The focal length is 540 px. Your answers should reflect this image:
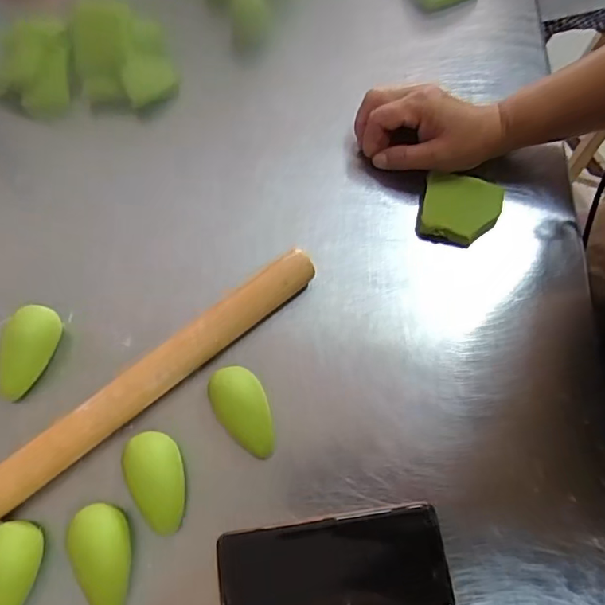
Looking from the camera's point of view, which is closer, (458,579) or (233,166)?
(458,579)

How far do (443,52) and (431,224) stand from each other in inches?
8.60

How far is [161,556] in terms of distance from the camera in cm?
39.0

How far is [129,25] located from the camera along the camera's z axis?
0.505 metres

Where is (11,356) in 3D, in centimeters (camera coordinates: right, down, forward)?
(-23.1, 4.3, 42.9)

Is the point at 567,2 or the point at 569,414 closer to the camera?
the point at 569,414

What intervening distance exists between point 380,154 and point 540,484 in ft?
1.005

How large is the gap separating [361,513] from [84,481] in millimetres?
208

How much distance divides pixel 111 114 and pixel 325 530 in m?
0.428

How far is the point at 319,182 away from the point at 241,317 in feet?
0.540

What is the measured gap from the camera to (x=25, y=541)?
0.372 meters

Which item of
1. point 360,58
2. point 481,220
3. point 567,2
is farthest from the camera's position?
point 567,2

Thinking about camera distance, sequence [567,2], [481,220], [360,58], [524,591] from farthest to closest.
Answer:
1. [567,2]
2. [360,58]
3. [481,220]
4. [524,591]

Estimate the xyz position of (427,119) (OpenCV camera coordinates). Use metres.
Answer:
(0.108, -0.158, 0.464)

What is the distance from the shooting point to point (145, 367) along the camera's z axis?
40.9cm

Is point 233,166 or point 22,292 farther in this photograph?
point 233,166

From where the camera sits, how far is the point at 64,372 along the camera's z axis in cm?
44.2

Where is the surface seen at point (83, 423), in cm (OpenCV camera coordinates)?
(-15.8, 8.7, 39.1)

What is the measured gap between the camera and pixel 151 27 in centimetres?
51.4

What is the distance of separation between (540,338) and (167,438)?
0.312 meters

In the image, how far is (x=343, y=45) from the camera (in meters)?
0.576

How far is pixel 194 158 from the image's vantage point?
51.0 cm

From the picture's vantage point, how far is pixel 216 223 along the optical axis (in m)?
0.481
